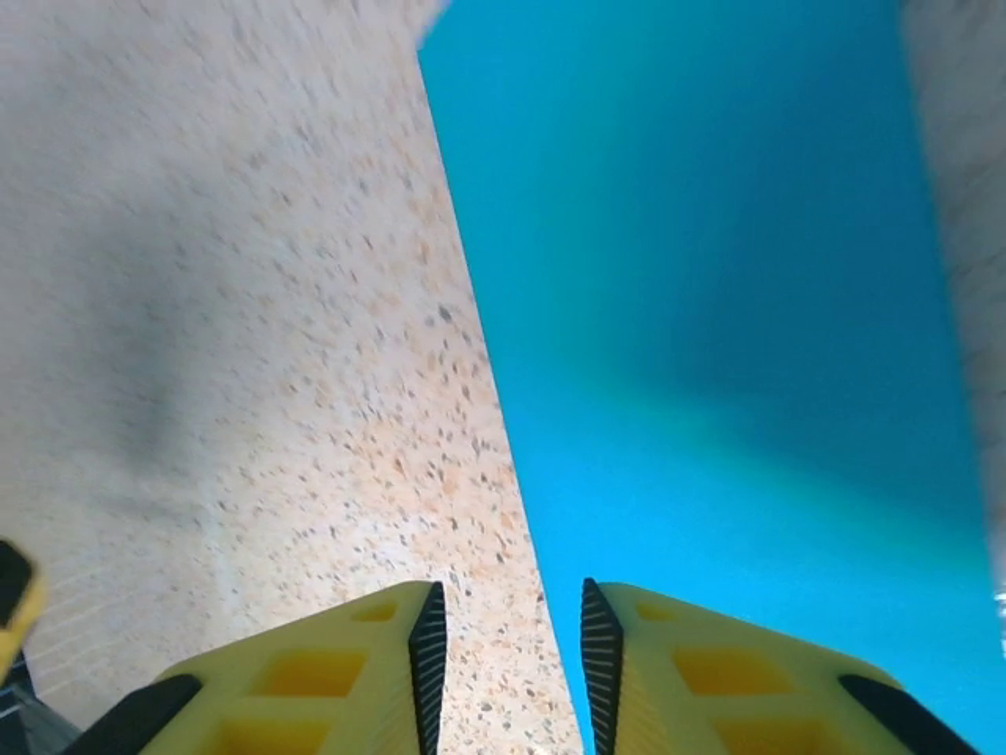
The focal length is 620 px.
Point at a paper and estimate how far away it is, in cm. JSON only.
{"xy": [723, 315], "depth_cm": 12.3}
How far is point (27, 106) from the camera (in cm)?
29.5
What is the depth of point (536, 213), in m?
0.14
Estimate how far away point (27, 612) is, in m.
0.19
